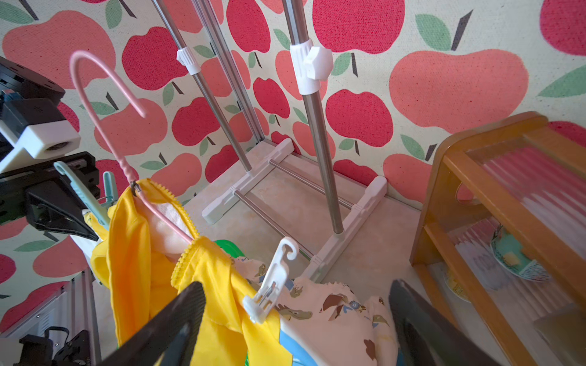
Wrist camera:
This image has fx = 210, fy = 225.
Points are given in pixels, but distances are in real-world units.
### Checking: how far is the spot at pixel (267,330) from the spot at pixel (363,179)? A rough figure will do.
54 cm

### The spot at pixel (278,186) closer than 51 cm to the lens? Yes or no?
No

### Compute the depth of the spot at pixel (66,242) in camera coordinates. A rough figure will do.
61 cm

